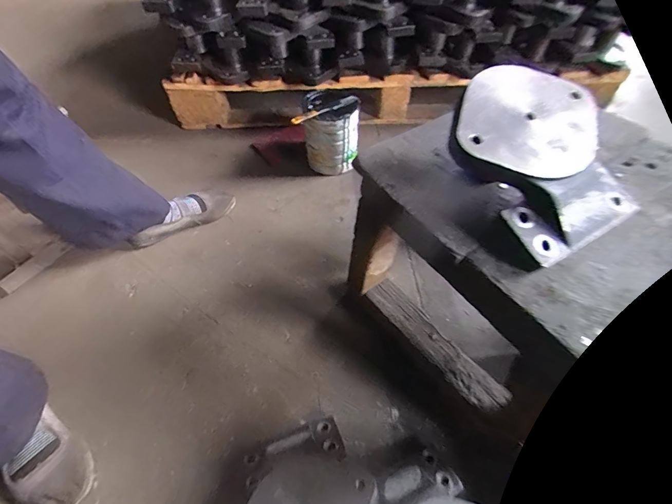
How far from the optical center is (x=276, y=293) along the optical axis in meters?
0.690

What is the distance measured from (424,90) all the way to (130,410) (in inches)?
38.53

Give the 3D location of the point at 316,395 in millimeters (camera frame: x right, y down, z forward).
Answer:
(-32, 232, 576)

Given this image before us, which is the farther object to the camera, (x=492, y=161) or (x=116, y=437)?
(x=116, y=437)

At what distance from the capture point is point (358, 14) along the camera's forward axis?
0.792 m

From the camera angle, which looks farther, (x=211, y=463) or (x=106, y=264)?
(x=106, y=264)

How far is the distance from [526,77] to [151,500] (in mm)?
694

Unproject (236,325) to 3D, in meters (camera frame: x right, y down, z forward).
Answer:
(-0.181, 0.133, 0.650)

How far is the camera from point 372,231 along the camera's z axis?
0.473m

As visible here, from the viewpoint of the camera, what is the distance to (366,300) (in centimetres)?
65.4

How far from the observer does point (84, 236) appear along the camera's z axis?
0.620m

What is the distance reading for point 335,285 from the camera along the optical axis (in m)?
0.683

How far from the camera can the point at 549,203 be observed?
33.6cm

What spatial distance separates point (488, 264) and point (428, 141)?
185mm

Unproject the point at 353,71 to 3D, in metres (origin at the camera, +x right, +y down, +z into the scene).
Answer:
(0.043, -0.446, 0.882)

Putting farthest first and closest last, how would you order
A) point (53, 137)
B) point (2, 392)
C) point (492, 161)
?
point (53, 137) > point (2, 392) > point (492, 161)

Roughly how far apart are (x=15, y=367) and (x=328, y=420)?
0.431m

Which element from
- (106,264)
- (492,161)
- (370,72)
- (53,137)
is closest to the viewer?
(492,161)

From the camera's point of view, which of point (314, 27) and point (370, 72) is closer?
point (314, 27)

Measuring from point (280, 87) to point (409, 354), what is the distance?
2.327 ft

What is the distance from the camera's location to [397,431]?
1.781 ft

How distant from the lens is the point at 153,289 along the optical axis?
0.688m

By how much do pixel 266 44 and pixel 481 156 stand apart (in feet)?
2.255
